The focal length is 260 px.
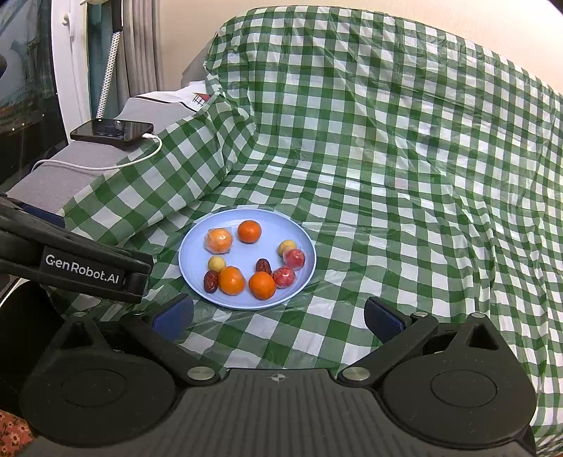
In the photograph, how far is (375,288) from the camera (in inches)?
14.50

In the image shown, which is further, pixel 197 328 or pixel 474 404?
pixel 197 328

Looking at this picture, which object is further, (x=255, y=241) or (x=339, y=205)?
(x=339, y=205)

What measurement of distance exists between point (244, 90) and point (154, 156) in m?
0.381

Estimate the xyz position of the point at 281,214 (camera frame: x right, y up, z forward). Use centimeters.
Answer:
(0.3, 3.7, 48.1)

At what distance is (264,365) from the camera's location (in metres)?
0.276

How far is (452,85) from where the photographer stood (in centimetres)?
49.4

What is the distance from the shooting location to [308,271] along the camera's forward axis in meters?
0.367

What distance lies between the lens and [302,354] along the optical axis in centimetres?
29.0

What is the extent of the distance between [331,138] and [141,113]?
45.3cm

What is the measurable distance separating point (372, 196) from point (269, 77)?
405 millimetres

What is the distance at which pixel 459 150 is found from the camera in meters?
0.555

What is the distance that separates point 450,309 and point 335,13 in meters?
0.735

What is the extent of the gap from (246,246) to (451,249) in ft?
1.283

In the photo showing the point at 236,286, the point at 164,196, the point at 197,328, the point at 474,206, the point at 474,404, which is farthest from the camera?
the point at 474,206

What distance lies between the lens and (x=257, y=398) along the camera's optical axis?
0.160 ft

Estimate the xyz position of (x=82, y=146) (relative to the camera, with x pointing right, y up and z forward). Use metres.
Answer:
(-0.327, 0.147, 0.327)

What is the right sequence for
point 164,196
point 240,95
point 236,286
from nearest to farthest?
point 236,286
point 164,196
point 240,95

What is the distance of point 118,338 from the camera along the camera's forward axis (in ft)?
0.244

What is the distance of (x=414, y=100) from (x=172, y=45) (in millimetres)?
933

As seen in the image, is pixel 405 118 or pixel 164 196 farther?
pixel 405 118

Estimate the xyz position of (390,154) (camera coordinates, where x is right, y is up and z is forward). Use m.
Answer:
(0.278, 0.204, 0.601)

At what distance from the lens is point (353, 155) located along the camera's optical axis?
62.3cm
